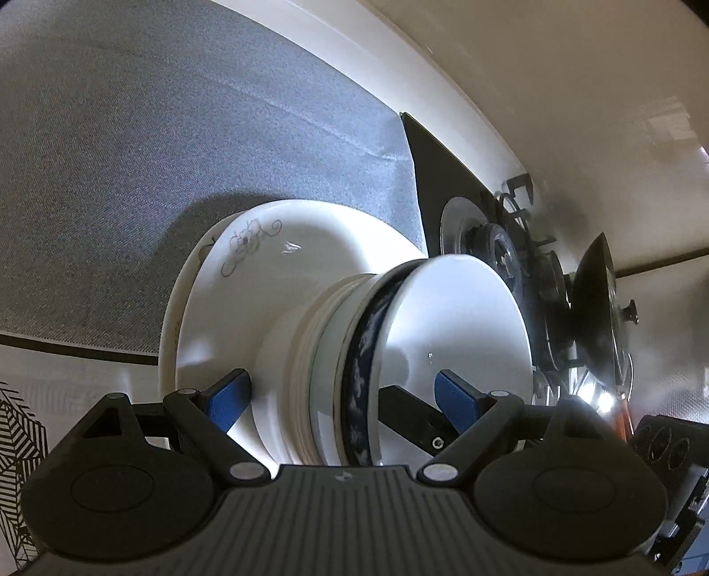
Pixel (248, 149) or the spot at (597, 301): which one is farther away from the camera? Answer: The spot at (597, 301).
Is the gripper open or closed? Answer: It is partly open, with white dishes between its fingers.
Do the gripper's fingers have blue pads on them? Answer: Yes, blue pads.
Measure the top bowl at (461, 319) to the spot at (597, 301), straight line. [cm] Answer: 53.2 cm.
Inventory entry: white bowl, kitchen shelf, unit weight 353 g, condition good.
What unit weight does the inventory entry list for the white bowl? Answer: The entry lists a unit weight of 353 g.
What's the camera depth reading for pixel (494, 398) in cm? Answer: 10.1 cm.
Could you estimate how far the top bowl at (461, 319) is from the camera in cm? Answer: 16.1 cm.
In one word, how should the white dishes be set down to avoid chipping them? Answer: Gently
